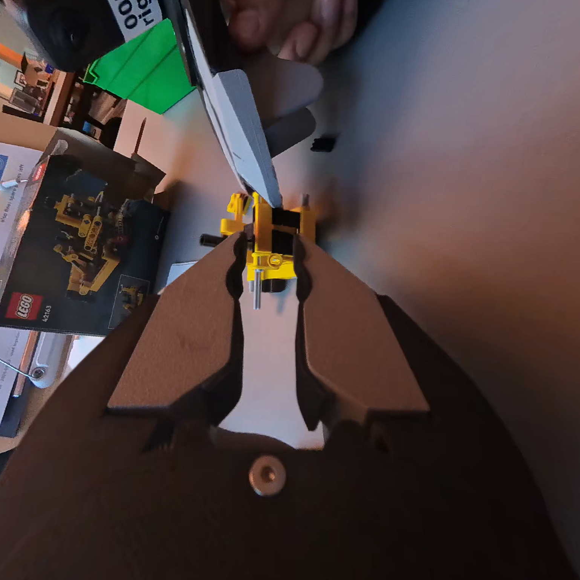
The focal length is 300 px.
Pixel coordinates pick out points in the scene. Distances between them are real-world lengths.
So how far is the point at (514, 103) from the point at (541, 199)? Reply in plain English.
Best guess: 4.5 cm.
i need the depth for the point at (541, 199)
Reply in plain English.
About 11.5 cm.
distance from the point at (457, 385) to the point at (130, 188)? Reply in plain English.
approx 33.3 cm
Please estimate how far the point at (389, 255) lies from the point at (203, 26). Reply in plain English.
I get 13.4 cm.
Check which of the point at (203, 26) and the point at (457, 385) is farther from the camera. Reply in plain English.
Looks like the point at (203, 26).
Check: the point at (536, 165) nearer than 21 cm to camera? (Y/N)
Y
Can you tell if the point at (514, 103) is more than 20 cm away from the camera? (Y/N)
N
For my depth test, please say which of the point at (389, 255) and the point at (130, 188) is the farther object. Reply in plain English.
the point at (130, 188)
